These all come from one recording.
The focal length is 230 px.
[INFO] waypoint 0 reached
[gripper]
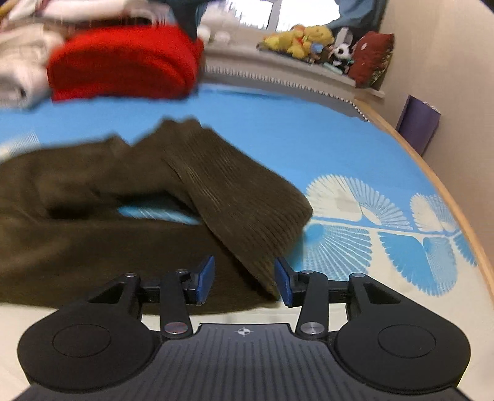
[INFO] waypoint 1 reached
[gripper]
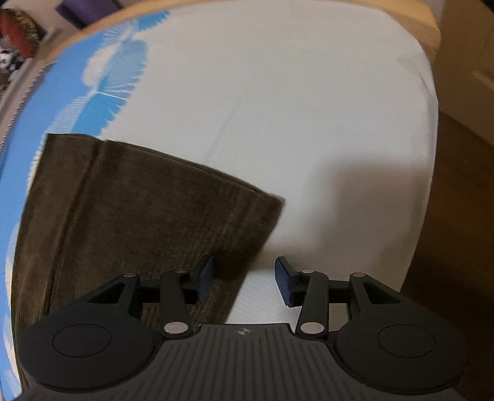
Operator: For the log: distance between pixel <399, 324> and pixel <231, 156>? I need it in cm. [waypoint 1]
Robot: 16.2 centimetres
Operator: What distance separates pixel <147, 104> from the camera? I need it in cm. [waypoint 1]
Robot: 23.4 centimetres
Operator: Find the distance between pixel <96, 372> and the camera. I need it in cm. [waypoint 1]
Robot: 3.3 centimetres
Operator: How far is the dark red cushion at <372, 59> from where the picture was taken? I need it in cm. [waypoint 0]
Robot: 88.9 centimetres
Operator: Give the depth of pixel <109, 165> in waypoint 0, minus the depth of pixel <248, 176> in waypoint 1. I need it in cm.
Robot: 18.3 centimetres
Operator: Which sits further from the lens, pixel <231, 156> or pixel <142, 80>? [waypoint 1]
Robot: pixel <142, 80>
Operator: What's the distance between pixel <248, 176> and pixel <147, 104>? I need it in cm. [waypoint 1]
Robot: 16.6 centimetres
